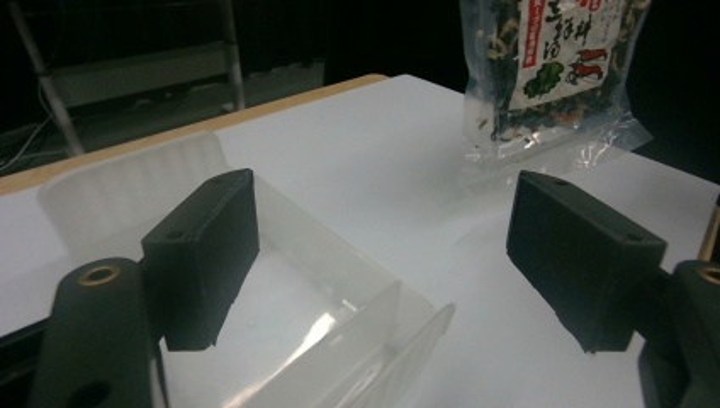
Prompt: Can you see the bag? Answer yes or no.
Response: yes

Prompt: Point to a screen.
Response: screen not found

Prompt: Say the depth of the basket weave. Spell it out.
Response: not in this picture

